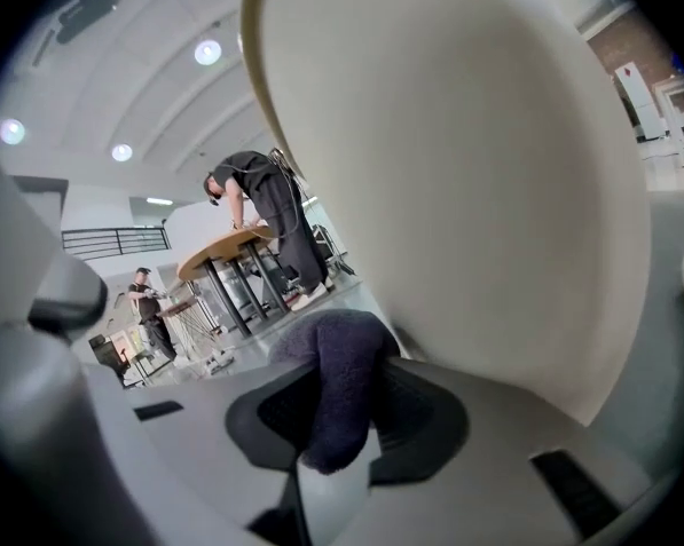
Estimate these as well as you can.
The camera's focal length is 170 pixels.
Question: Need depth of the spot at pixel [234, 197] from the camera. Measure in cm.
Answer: about 105.2 cm

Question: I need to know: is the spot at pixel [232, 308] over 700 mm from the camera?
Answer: yes

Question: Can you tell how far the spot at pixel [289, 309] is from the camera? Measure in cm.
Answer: about 149.9 cm

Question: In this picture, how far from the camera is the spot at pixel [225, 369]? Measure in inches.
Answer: about 31.0 in

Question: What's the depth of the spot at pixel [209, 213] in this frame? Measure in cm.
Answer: about 351.8 cm

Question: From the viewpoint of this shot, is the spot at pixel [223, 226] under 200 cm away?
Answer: no

